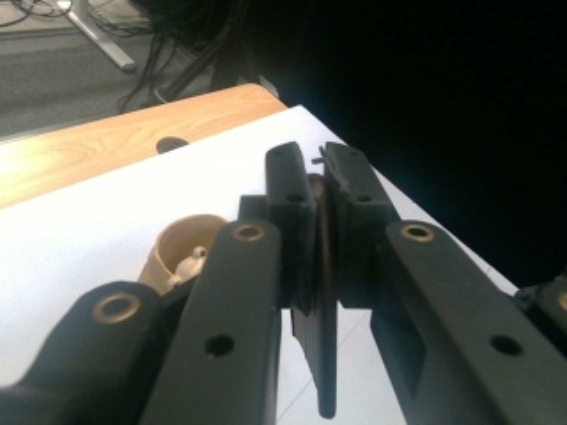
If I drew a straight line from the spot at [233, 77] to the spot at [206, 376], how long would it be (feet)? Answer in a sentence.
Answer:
The actual distance between the spot at [233, 77] and the spot at [206, 376] is close to 5.5 feet.
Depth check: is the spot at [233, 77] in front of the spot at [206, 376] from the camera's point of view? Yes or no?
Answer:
no
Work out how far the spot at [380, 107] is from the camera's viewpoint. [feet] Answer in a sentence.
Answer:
The camera sees the spot at [380, 107] at a depth of 4.0 feet.
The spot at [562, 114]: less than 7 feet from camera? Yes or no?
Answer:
yes
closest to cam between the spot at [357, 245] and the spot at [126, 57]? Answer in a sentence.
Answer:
In the depth comparison of the spot at [357, 245] and the spot at [126, 57], the closer one is the spot at [357, 245].
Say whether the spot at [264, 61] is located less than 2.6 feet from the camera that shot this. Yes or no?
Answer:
no
